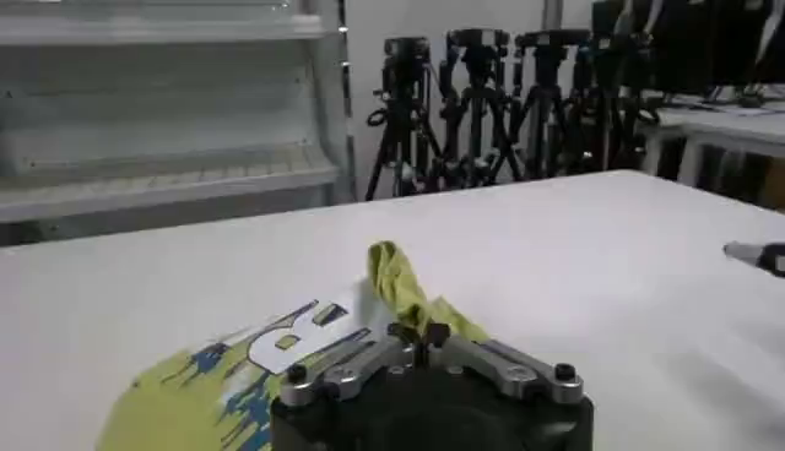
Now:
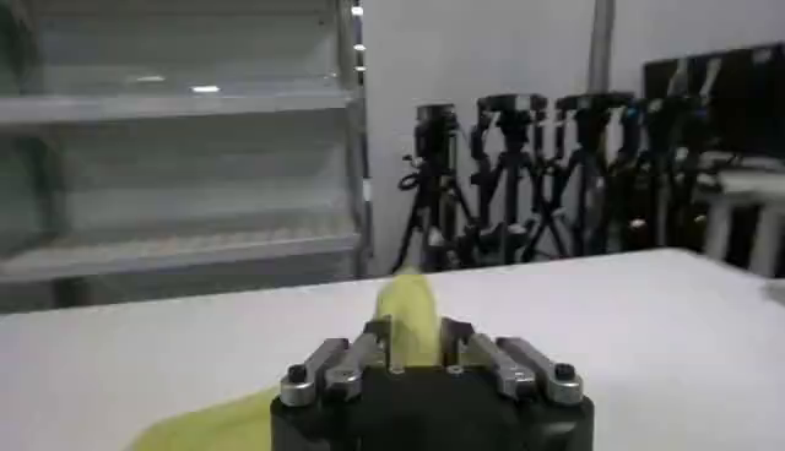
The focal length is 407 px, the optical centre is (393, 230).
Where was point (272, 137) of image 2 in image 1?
[236, 70]
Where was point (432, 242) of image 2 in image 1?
[403, 175]
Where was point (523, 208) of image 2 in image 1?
[484, 143]
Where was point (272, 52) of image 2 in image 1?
out of view
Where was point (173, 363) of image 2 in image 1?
[219, 273]
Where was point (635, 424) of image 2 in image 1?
[618, 287]
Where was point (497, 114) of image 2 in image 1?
[463, 49]
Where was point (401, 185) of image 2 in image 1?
[370, 121]
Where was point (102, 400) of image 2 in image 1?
[168, 303]
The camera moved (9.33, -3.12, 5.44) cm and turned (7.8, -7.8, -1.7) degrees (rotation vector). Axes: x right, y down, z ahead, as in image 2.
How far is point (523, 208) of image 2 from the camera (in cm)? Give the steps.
Match in image 1: (484, 143)
Lens distortion: small
Corrected for the turn = (484, 143) rotated by (-7.8, 7.8, 1.7) degrees = (544, 201)
Disparity in x = 544 - 523 = 21 px
Pixels from centre = 544 - 393 = 151 px
Depth = (focal length * move right - pixels from centre * move ahead) / disparity = (407 * 9.33 - 151 * 5.44) / 21 = (3797.31 - 821.44) / 21 = 2975.87 / 21 = 141.7 cm
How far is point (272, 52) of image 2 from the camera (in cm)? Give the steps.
Match in image 1: out of view, so can't triangulate
Depth by eye: about 127.9 cm
